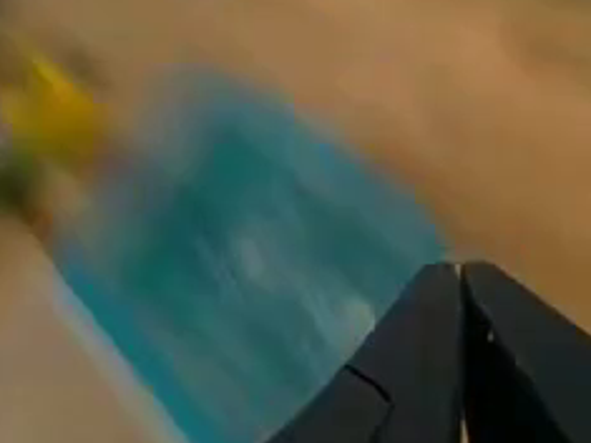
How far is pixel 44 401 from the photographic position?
458 millimetres

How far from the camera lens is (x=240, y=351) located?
15.61 inches

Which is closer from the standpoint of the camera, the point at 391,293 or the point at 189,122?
the point at 391,293

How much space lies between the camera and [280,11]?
0.48 meters

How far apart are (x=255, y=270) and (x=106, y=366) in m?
0.10

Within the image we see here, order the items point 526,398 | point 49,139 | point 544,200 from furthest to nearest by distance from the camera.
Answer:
point 49,139
point 544,200
point 526,398

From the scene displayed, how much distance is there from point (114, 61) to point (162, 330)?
21.6cm

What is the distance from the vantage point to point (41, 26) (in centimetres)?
63.7

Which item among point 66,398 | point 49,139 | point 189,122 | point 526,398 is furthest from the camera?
point 49,139

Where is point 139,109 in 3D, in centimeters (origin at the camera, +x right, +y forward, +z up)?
(-9.6, 52.1, 7.1)

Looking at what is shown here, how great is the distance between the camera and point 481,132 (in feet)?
1.20

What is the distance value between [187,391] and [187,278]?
6.0cm

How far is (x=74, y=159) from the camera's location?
0.54m

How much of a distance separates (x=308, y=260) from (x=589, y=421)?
32.9 cm

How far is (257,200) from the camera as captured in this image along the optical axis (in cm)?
42.7

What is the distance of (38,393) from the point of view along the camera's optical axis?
1.521 feet

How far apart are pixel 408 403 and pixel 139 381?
372 millimetres

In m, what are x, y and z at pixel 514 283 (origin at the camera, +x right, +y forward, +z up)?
(0.026, 0.097, -0.007)

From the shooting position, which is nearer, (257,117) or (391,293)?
(391,293)

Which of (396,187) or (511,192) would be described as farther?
(396,187)

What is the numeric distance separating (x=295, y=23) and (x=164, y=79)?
0.10 m

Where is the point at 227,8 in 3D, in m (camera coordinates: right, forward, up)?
(-0.042, 0.513, 0.134)

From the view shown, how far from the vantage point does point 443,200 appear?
364mm
